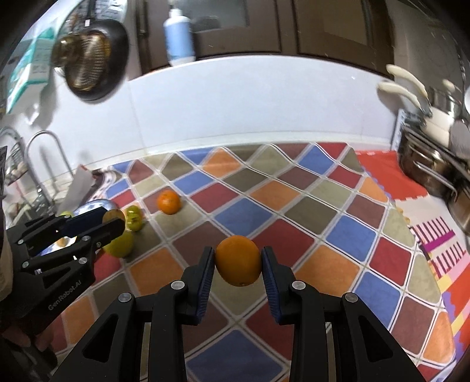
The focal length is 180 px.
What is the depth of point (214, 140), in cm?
41.1
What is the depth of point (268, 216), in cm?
27.7
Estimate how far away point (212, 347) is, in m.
0.137
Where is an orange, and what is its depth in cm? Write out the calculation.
Pixel: (237, 255)
Edge pixels: (217, 267), (260, 254)
Span in the image = sqrt((260 - 217)^2 + (267 - 254)^2) = 45 px
Physical span: about 2.8 cm
Depth = focal length * physical span / span in the image = 180 * 2.8 / 45 = 11.2 cm
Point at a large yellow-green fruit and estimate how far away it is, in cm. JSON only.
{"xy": [119, 247], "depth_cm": 21.1}
